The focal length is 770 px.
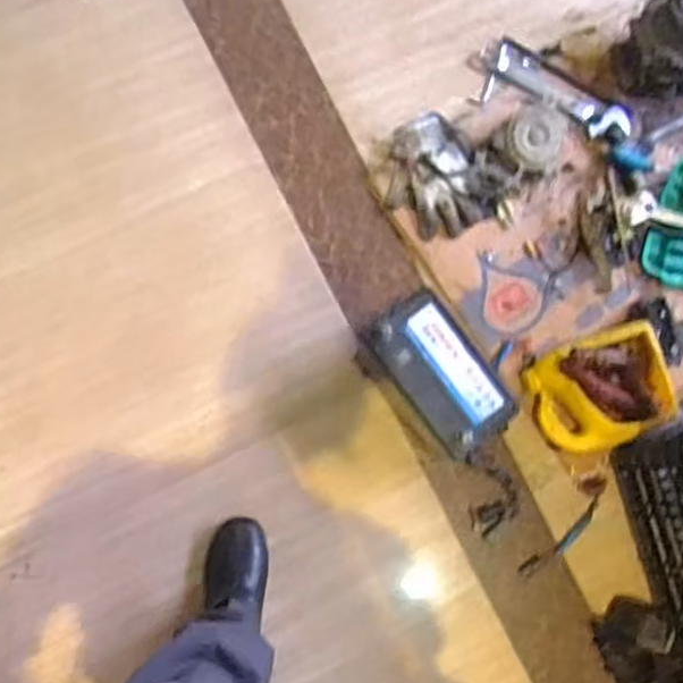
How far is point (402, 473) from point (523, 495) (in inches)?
8.34

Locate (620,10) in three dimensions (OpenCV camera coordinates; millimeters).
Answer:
(506, -589, 1453)

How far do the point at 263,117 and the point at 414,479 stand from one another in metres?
0.68

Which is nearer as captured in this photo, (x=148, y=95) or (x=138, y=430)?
(x=138, y=430)

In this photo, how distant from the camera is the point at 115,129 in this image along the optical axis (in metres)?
1.42

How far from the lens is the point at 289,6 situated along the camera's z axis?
4.851ft

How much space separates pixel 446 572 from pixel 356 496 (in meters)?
0.20

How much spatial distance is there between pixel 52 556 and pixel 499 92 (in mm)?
1081

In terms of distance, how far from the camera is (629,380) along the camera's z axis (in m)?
1.23

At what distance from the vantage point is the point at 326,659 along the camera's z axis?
4.169ft

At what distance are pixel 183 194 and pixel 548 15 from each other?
721 millimetres

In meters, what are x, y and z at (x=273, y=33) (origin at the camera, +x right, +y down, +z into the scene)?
(-0.110, -0.523, 1.449)

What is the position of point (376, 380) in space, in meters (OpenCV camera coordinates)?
(0.060, 0.068, 1.306)

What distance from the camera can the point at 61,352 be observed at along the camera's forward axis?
1321mm

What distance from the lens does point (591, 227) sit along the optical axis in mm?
1335

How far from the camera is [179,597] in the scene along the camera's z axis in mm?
1236

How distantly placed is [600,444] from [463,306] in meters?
0.33

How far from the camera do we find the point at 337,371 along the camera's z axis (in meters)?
1.32

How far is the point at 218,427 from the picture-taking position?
1.31m

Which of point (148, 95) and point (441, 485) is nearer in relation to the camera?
point (441, 485)

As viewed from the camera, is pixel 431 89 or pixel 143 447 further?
pixel 431 89
